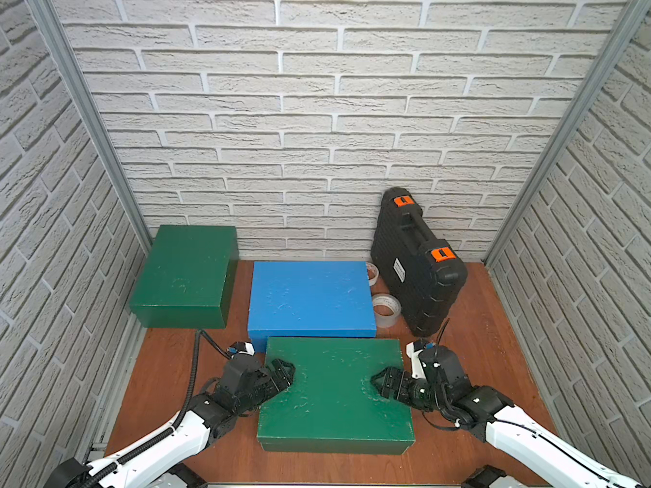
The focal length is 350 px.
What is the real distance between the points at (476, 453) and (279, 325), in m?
0.568
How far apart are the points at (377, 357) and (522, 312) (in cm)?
55.4
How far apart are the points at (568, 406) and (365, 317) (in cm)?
56.4
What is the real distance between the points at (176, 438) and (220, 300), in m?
0.480
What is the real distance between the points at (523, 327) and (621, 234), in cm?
41.2
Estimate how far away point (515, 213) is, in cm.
108.4
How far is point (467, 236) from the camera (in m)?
1.205
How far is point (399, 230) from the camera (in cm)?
99.1
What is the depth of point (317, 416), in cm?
77.3
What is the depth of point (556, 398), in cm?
94.1
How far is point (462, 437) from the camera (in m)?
0.861
